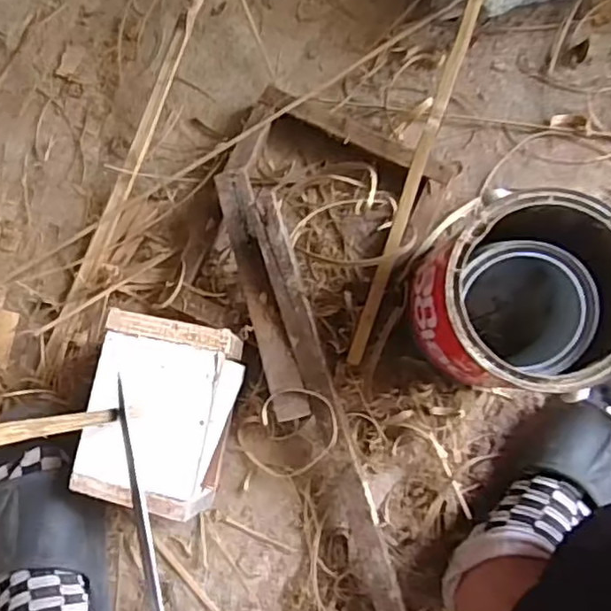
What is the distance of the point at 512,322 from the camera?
622mm

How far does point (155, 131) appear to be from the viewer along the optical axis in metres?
0.673

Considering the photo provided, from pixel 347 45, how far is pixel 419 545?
1.706 ft

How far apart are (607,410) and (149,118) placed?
52.8 cm

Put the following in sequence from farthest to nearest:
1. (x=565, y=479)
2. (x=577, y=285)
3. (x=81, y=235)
(x=81, y=235) > (x=565, y=479) > (x=577, y=285)

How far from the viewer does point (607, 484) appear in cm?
59.3

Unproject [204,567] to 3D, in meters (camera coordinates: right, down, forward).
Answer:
(-0.101, 0.259, 0.610)

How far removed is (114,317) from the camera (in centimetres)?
52.2

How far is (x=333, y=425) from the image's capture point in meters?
0.579

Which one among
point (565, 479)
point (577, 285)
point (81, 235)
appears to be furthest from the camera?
point (81, 235)

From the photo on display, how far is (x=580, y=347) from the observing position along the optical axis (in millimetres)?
511

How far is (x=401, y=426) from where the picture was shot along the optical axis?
63.0 cm

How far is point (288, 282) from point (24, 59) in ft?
1.325

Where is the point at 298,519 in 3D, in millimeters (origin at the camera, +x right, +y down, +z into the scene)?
(-10, 209, 616)

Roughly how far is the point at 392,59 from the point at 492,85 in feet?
0.345

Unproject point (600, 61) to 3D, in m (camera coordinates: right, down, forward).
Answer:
(0.288, -0.242, 0.681)

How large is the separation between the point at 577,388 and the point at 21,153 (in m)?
0.585

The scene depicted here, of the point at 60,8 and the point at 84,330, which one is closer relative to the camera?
the point at 84,330

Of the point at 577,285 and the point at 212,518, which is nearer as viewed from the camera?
the point at 577,285

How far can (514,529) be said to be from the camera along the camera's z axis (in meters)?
0.562

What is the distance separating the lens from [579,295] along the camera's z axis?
19.91 inches

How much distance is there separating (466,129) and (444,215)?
0.341 ft

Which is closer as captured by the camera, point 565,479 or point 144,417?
point 144,417
